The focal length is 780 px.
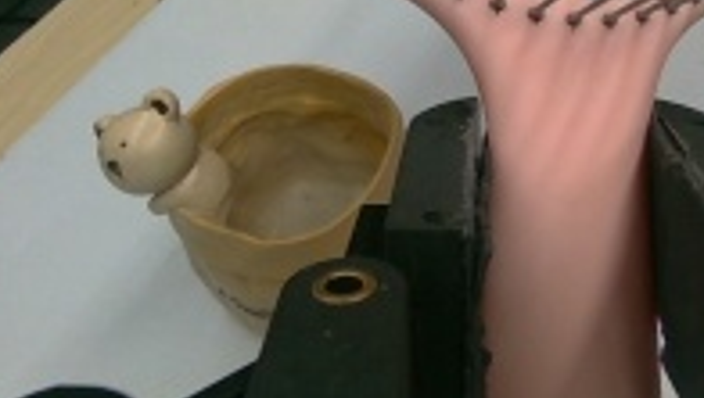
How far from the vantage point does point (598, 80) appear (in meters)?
0.088

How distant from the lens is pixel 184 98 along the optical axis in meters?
0.390

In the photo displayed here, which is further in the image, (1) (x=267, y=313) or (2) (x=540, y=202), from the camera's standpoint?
(1) (x=267, y=313)

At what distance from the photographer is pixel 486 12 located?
89 millimetres

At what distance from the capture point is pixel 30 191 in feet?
1.247

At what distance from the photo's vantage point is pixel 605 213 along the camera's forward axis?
0.089 meters

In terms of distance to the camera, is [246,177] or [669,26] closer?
[669,26]

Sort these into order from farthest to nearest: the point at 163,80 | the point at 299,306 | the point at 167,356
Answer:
the point at 163,80 → the point at 167,356 → the point at 299,306

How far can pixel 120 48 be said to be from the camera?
1.402ft

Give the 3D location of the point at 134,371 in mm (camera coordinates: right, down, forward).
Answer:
(-76, 61, 306)

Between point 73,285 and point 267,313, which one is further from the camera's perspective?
point 73,285

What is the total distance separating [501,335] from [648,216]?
23 mm

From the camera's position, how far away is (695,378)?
7.7 centimetres

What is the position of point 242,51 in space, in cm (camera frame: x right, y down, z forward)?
(-5.3, -7.4, 39.9)

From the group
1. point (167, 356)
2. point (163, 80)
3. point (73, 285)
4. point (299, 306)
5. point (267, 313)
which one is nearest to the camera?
point (299, 306)

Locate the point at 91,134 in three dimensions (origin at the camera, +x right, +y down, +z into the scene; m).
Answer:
(-0.120, -0.032, 0.392)

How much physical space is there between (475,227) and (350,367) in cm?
2.3

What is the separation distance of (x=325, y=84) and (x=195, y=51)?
6.68 inches

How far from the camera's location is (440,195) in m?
0.082

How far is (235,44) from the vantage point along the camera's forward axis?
1.323 ft

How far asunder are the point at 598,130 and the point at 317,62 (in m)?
0.300

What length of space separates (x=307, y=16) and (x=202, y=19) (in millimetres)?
59

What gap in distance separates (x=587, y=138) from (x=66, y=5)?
0.478 metres
